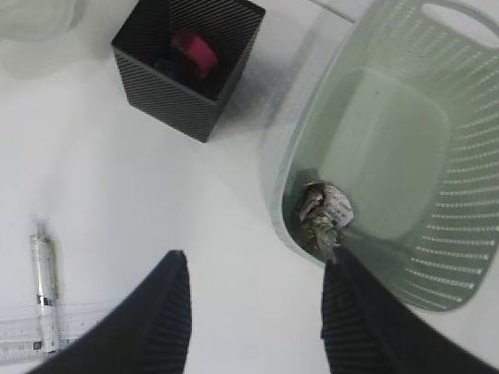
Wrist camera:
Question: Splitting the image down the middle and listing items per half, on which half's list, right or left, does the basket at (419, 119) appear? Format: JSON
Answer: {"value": "right"}

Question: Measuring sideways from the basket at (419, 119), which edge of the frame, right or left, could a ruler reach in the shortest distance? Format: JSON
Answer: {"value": "right"}

